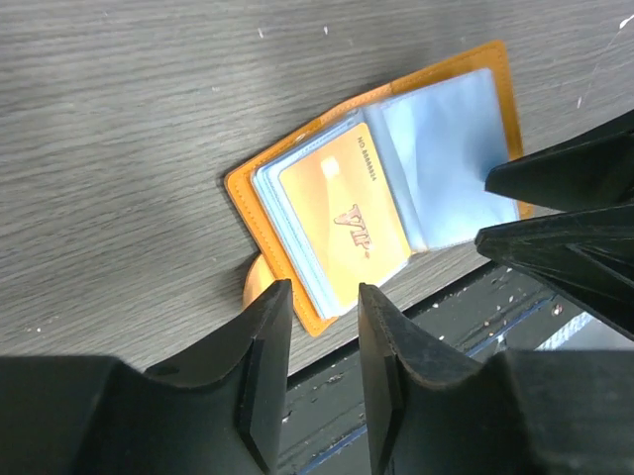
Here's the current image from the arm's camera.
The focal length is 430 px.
Operator: As seen in the picture, which way should the gripper move horizontally to make room between itself and the card holder seen at column 425, row 235?
Robot: left
Operator: Is the orange credit card too far for the gripper's fingertips, given they can travel 4.1 in at most? (yes/no)
Robot: no
